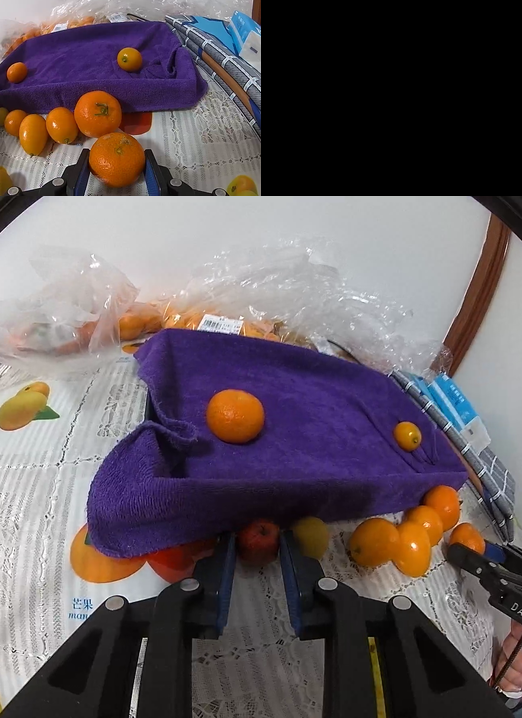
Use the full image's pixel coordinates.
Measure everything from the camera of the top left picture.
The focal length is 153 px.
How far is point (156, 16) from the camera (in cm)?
29.9
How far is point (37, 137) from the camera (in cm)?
12.9
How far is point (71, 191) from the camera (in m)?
0.071
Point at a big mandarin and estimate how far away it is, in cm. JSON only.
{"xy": [116, 163], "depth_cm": 9.6}
